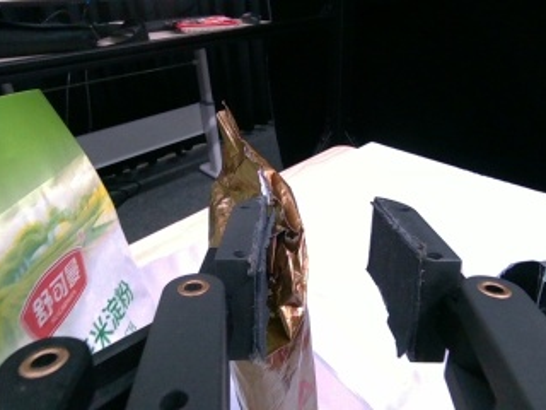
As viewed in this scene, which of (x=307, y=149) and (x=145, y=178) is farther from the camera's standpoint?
(x=145, y=178)

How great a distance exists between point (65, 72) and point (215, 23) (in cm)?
58.3

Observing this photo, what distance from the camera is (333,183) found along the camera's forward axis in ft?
1.538

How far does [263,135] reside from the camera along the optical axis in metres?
2.411

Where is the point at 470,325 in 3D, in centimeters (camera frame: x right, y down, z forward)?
(3.4, 2.1, 6.2)

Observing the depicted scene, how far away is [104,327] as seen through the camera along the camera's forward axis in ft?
0.484

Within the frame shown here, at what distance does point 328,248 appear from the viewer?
14.24 inches

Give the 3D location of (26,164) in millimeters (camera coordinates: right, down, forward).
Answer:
(-82, -13, 126)

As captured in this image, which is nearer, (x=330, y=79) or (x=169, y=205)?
(x=330, y=79)

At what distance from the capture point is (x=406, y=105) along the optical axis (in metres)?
1.411

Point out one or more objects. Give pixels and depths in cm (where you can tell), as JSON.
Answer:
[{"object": "gold pouch", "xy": [289, 257]}, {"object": "green packet", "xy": [4, 248], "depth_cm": 10.5}]

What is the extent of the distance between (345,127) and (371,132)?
0.119 meters

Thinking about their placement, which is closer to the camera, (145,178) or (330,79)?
(330,79)

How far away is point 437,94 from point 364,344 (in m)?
1.262

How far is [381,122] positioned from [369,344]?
1396mm

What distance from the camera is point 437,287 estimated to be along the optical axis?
0.237 ft

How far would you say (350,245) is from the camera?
0.365 m

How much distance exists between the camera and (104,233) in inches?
6.51
